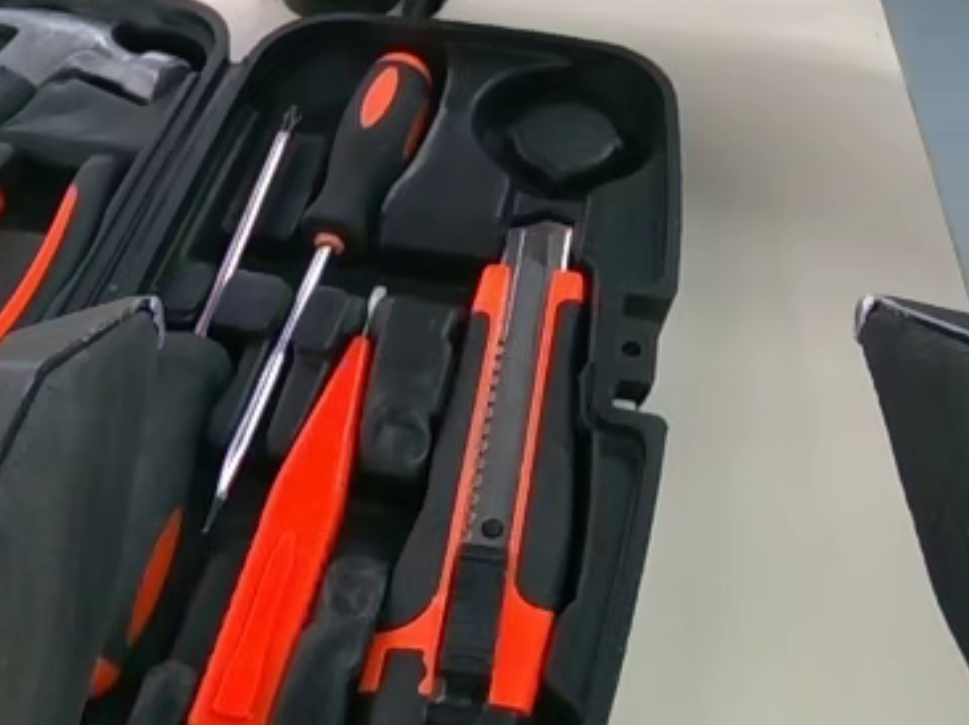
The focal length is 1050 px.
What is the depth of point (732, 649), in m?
0.231
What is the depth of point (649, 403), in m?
0.275
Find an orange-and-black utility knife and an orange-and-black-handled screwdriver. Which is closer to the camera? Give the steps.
Orange-and-black utility knife: pixel (461, 641), depth ≈ 22.1 cm
Orange-and-black-handled screwdriver: pixel (385, 120), depth ≈ 31.9 cm
Compare the depths: 22.1 < 31.9
Closer to the camera: orange-and-black utility knife
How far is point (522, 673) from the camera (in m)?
0.216
